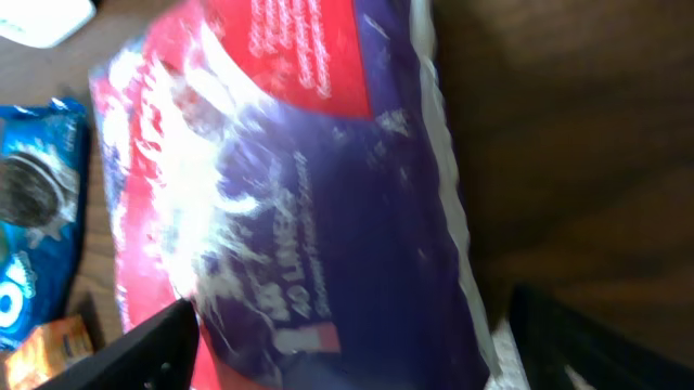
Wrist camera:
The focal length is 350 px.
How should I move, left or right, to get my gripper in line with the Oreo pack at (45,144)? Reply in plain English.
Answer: The lateral correction needed for the Oreo pack at (45,144) is to the left.
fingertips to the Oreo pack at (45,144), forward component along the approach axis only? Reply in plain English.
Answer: Projected onto the approach axis, the distance from the fingertips to the Oreo pack at (45,144) comes to 135 mm.
